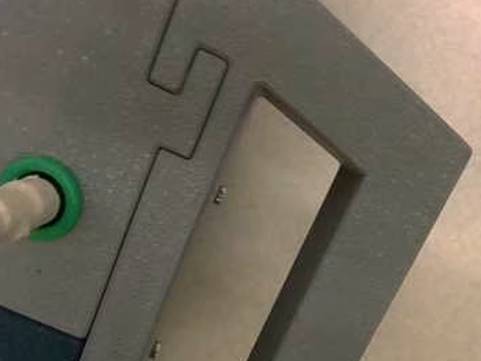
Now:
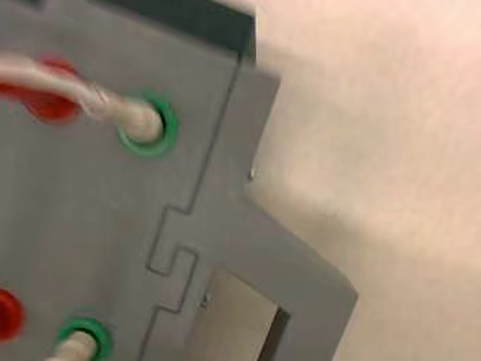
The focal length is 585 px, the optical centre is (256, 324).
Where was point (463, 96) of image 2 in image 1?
out of view
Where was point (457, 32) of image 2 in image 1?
out of view
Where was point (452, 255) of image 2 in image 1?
out of view
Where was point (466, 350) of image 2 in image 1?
out of view
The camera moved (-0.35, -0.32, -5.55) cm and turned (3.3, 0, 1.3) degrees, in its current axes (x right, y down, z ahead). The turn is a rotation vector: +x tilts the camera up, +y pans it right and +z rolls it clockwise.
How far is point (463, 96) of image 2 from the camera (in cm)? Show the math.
Same point in image 1: out of view, so can't triangulate
Depth ≈ 21.9 cm
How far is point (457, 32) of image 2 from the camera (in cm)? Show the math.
Same point in image 1: out of view, so can't triangulate
Depth ≈ 21.3 cm
